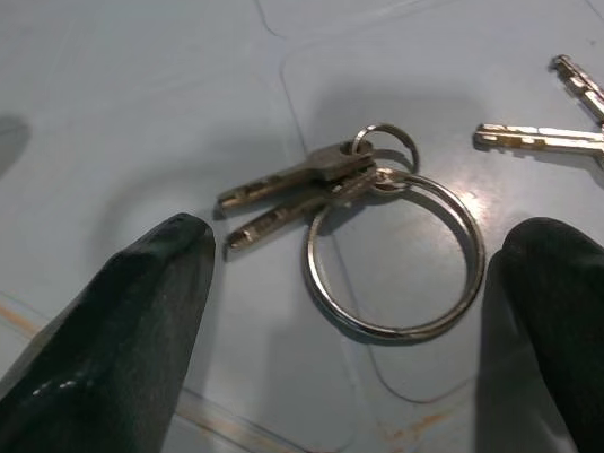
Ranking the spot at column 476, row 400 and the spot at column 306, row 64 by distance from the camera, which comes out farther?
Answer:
the spot at column 306, row 64
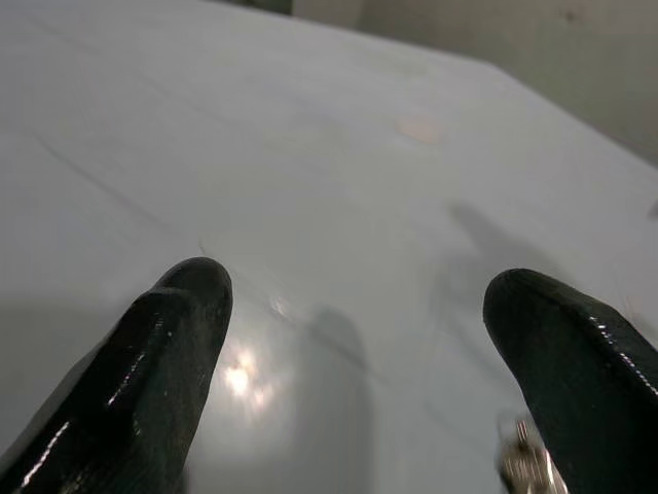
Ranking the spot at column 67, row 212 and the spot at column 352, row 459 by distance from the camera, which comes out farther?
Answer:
the spot at column 67, row 212
